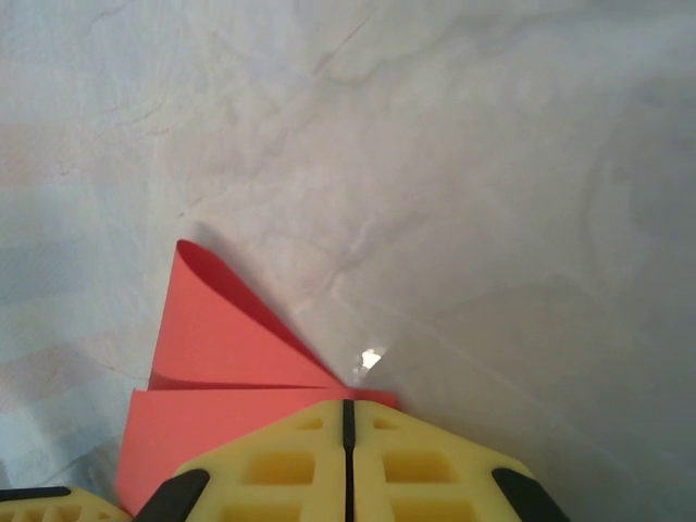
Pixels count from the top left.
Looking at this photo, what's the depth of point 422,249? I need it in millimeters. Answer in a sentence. The distance from the camera to point 422,249 is 77 mm.
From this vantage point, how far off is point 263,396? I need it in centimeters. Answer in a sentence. From the viewpoint of this photo, point 263,396 is 11.0 cm away.
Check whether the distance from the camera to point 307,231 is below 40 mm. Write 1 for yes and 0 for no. 0
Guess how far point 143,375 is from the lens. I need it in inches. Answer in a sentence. The camera is separated from point 143,375 by 6.3 in.
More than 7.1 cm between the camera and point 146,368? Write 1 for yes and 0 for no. 1
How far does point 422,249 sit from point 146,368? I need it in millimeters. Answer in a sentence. Measured in 3D, the distance from point 146,368 to point 422,249 is 124 mm.
